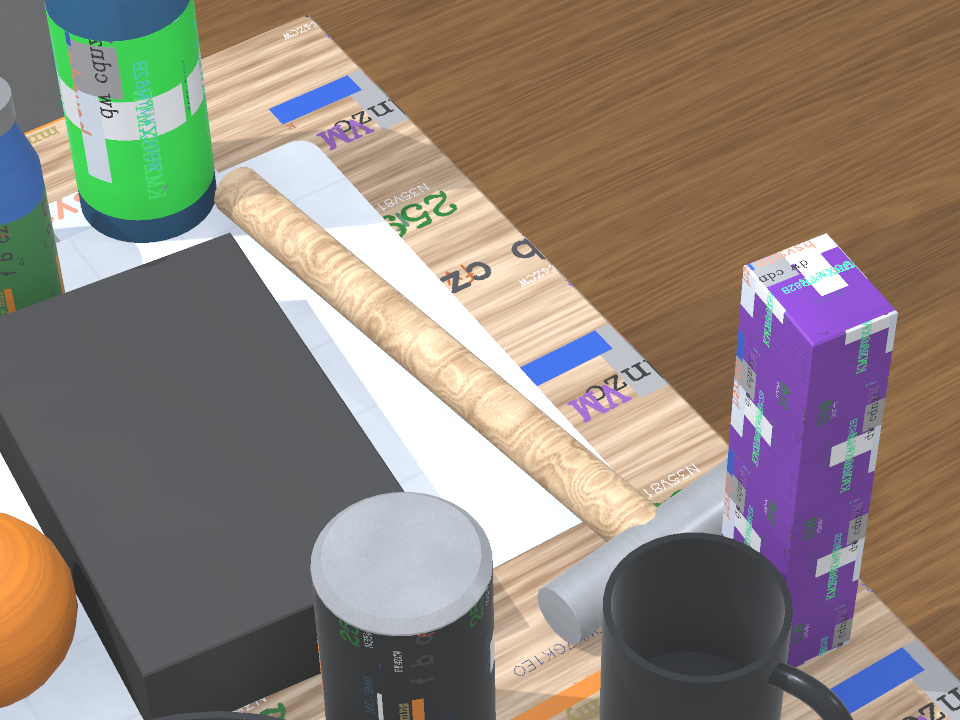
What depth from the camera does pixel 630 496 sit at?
1066 millimetres

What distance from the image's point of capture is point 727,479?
100.4 cm

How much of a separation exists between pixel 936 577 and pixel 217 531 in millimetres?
967

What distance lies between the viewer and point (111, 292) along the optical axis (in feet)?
3.687

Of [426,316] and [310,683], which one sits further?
[426,316]

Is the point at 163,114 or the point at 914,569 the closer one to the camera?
the point at 163,114

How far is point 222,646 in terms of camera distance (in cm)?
99.3

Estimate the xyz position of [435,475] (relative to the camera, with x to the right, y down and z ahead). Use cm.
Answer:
(-1.9, 5.0, 110.9)

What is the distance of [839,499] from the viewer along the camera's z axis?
966 mm

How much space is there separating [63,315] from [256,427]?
0.111 meters

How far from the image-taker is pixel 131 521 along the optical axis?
1034 millimetres

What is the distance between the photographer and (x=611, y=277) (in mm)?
2105

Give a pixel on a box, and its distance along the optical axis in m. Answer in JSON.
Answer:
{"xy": [808, 429], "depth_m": 0.925}

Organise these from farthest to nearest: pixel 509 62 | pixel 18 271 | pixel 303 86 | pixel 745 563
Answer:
pixel 509 62, pixel 303 86, pixel 18 271, pixel 745 563

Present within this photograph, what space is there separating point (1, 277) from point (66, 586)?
0.589ft

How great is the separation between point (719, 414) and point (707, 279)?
0.490ft

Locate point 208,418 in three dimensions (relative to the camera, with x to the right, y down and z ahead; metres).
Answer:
(-0.114, 0.025, 1.072)

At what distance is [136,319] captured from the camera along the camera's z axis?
43.79 inches
